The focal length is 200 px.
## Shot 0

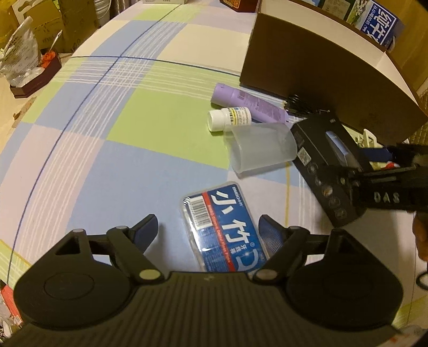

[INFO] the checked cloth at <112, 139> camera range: 199 mm
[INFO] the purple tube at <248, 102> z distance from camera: 217 mm
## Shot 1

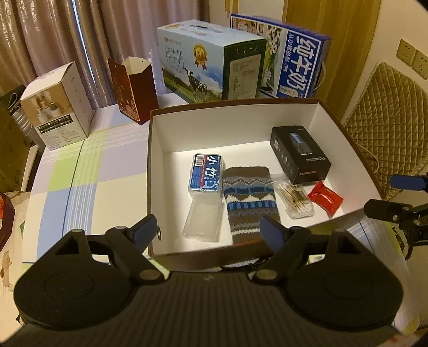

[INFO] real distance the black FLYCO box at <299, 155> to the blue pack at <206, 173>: 163 mm
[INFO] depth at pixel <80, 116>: 378 mm
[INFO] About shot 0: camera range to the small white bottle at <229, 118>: 198 mm
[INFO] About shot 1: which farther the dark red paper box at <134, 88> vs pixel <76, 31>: pixel <76, 31>
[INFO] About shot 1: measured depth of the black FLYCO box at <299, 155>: 318 mm
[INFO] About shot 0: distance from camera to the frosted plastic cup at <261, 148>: 186 mm
